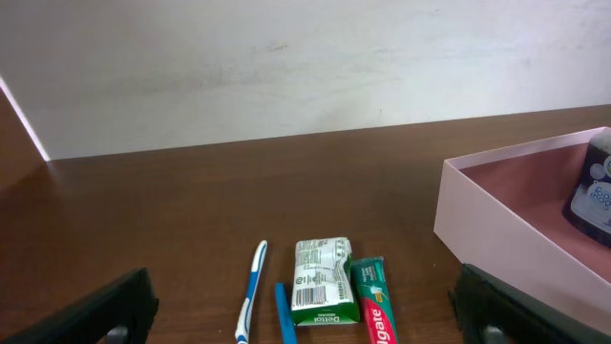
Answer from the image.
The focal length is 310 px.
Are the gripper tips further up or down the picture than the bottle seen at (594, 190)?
Down.
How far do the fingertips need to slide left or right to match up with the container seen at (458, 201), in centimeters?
Right by 14.4 cm.
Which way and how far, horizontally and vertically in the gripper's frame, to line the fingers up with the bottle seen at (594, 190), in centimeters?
Right by 28.4 cm / down by 7.6 cm.
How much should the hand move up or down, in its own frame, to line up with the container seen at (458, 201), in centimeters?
Down by 8.0 cm.
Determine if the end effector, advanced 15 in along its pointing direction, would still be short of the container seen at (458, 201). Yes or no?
No.
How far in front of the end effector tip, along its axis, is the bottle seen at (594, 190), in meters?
0.194 m.
